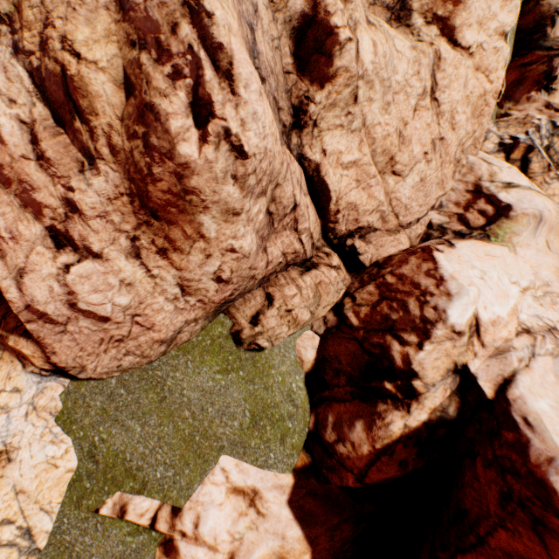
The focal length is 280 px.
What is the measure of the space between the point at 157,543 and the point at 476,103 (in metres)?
12.4

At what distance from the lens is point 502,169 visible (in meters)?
7.93

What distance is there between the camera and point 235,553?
5438 mm

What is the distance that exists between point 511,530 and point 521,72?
42.1 ft

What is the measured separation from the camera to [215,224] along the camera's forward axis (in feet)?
15.1

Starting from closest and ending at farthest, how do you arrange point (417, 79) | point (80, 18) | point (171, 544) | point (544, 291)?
point (80, 18), point (171, 544), point (417, 79), point (544, 291)

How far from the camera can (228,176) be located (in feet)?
13.6

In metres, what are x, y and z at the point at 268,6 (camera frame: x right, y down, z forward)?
(-0.18, -4.53, 4.64)

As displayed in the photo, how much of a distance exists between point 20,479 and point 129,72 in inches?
296

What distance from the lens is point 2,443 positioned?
5.47 m

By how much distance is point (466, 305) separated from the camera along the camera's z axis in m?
5.31

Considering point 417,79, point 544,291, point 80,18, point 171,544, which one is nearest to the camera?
point 80,18

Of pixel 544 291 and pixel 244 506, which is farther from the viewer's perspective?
pixel 544 291

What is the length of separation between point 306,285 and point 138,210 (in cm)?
366

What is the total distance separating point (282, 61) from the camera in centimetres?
510

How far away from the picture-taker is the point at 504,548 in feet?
12.9

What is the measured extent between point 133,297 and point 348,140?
5.37 m

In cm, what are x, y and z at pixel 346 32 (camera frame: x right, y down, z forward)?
(113, -417, 472)

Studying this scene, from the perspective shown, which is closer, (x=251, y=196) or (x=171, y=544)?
(x=251, y=196)

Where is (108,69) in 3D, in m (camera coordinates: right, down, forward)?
(-2.41, -2.96, 3.94)

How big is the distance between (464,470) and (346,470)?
206 cm

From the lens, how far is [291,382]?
6355mm

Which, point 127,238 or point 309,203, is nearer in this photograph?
point 127,238
